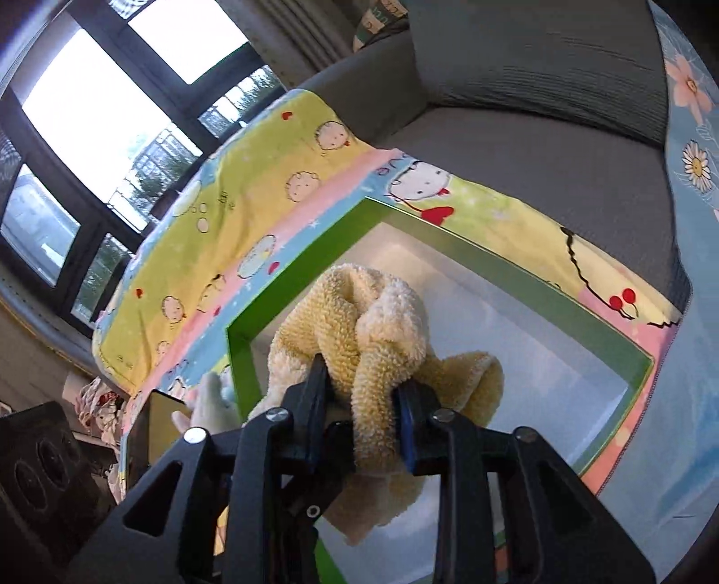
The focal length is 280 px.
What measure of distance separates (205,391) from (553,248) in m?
0.329

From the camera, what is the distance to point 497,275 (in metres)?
0.159

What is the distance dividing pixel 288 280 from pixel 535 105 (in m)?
0.469

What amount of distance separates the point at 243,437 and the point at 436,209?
30.8 centimetres

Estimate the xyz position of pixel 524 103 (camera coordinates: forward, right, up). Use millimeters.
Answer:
(323, 276, 324)

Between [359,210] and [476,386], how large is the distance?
0.204 meters

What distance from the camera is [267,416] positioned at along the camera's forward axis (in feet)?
0.244

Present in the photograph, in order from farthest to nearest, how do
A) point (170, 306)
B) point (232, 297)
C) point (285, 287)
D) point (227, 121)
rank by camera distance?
point (227, 121) → point (170, 306) → point (232, 297) → point (285, 287)

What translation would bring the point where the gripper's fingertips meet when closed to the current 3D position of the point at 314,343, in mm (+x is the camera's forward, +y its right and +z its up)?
(-18, -20, 16)

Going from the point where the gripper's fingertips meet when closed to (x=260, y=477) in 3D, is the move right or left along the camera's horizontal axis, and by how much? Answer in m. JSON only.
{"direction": "left", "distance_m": 0.025}

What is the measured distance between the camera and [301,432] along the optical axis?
7.2 centimetres

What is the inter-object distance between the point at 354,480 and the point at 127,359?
0.821m

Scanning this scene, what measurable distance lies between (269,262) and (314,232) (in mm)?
95

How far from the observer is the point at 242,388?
7.93 inches

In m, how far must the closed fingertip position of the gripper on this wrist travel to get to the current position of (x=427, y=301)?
0.129

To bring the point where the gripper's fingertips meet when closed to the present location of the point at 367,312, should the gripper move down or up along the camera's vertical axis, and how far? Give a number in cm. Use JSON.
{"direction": "up", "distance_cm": 2.9}

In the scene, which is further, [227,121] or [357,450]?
[227,121]

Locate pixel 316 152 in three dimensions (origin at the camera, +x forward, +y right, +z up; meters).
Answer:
(0.522, -0.095, 0.300)

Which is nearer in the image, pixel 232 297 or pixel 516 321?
pixel 516 321

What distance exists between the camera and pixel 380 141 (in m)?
0.545

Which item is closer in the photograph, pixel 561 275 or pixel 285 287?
pixel 561 275

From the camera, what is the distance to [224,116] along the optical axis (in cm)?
93.6

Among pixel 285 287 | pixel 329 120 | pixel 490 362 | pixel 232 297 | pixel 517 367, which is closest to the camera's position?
pixel 490 362

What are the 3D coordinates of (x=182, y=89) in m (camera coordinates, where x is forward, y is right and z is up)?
(0.731, -0.757, 0.868)

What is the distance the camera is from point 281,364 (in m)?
0.111

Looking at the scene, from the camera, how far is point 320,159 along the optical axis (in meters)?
0.527

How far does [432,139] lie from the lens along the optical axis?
435 millimetres
